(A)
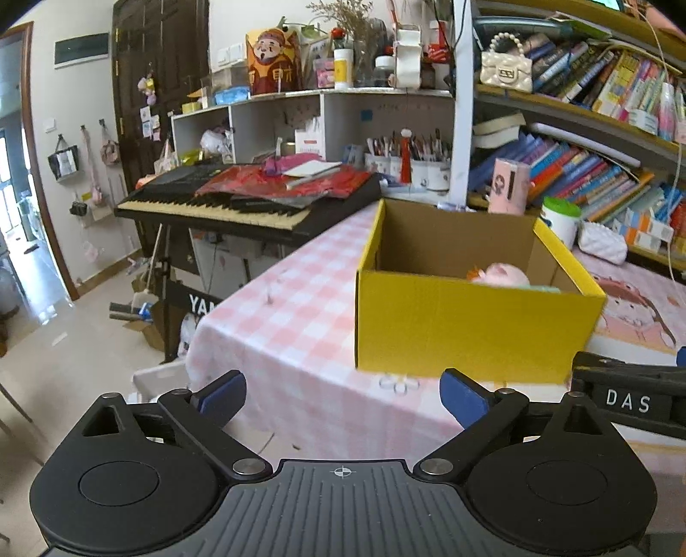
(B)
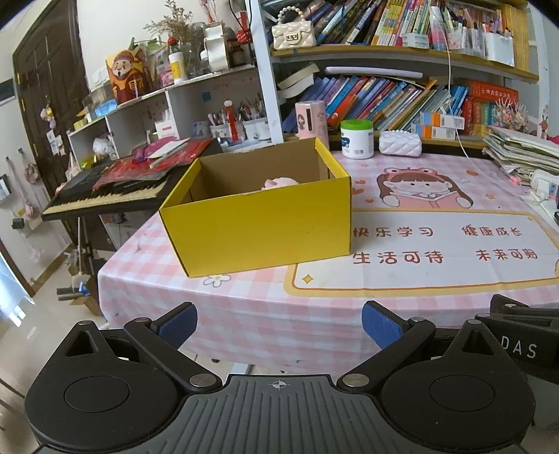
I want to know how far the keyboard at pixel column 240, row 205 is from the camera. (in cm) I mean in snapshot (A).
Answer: 71.6cm.
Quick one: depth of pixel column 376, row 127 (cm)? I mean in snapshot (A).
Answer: 101.1cm.
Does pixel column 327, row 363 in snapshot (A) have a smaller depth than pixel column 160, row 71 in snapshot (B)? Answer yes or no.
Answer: Yes.
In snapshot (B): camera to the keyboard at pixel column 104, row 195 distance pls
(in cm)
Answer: 76.3cm.
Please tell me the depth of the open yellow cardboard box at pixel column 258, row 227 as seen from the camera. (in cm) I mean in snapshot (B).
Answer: 32.5cm.
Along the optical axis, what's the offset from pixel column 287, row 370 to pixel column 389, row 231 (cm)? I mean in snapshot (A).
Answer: 10.9cm.
